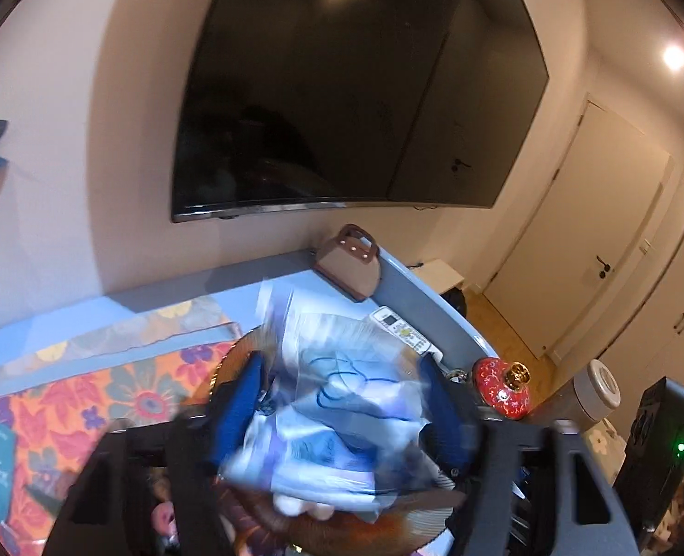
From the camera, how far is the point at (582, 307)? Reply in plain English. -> About 169.8 cm from the camera.
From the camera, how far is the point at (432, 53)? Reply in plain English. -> About 27.9 cm from the camera.
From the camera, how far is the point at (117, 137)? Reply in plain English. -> About 20.4 cm from the camera.
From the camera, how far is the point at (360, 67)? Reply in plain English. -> About 24.1 cm from the camera.
